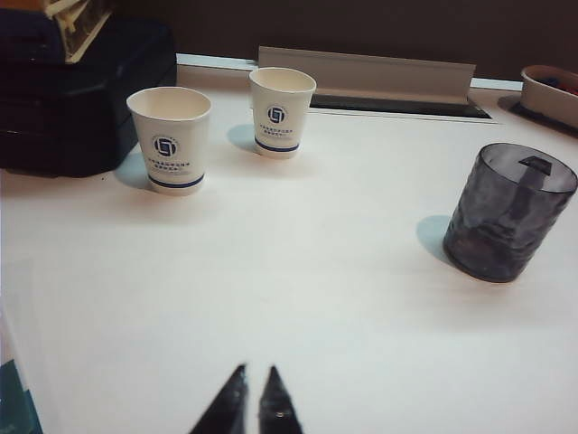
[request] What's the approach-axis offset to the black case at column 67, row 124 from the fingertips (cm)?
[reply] 30.5 cm.
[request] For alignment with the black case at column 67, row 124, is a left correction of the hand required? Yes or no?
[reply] Yes.
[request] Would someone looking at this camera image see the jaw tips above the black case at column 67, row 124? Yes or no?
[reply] No.
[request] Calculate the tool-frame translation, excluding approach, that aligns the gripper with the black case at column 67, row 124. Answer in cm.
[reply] Left 20.4 cm, down 2.8 cm.
